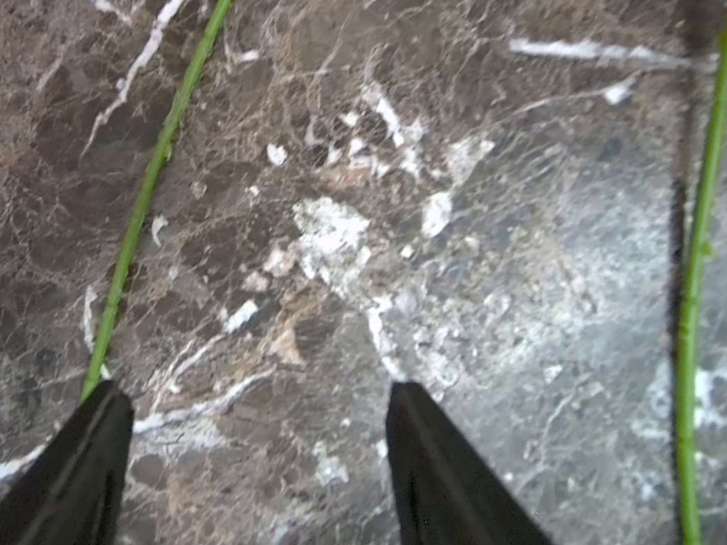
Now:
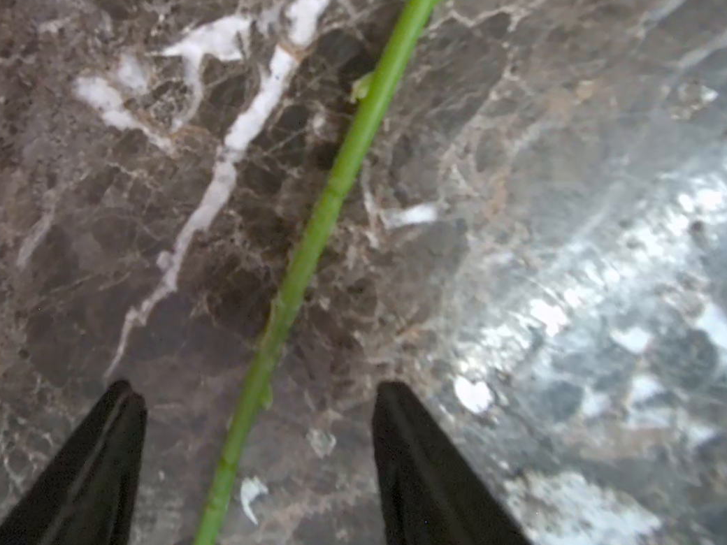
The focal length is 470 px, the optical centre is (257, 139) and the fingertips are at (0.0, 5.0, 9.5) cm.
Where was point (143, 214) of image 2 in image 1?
[111, 58]
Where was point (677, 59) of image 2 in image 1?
out of view
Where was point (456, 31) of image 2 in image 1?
out of view
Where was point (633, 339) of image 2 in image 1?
[350, 118]
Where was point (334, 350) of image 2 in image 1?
[207, 133]
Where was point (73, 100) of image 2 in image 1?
out of view
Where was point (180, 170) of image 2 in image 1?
[133, 34]
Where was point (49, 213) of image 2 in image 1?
[59, 58]
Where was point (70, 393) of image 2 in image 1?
[58, 168]
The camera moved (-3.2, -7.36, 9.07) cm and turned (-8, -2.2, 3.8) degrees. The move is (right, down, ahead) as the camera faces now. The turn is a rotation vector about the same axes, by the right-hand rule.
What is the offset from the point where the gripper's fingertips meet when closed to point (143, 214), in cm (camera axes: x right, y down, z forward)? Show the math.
Match in image 1: (111, 58)
Lens distortion: small
With the camera's turn undone = (111, 58) rotated by (8, 2.2, -3.8) degrees = (119, -1)
Shift in y = -1 - 214 = -215 px
Pixels from centre = -1 - 139 = -140 px
Depth = (focal length × move down - pixels from centre × move ahead) / shift = (470 × (-7.36) - (-140) × 9.07) / (-215) = (-3459.2 - (-1269.8)) / (-215) = -2189.4 / (-215) = 10.2 cm
Right of the camera = (x - centre x) × depth / focal length = (143 - 257) × 10.2 / 470 = -2.5 cm
Down from the camera = (y - centre y) × depth / focal length = (214 - 139) × 10.2 / 470 = 1.6 cm
From the fingertips = (right, down, depth) - fingertips = (-2.5, 1.6, 10.2) - (0.0, 5.0, 9.5) = (-2.5, -3.4, 0.7) cm
Between the fingers? no
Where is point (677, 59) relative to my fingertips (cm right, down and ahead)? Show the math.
Match in image 1: out of view, so can't triangulate
Depth by eye ≈ 8.3 cm
Right of the camera = (x - centre x) × depth / focal length = (677 - 257) × 8.3 / 470 = 7.4 cm
Down from the camera = (y - centre y) × depth / focal length = (59 - 139) × 8.3 / 470 = -1.4 cm
From the fingertips = (right, down, depth) - fingertips = (7.4, -1.4, 8.3) - (0.0, 5.0, 9.5) = (7.4, -6.4, -1.2) cm
Between the fingers? no
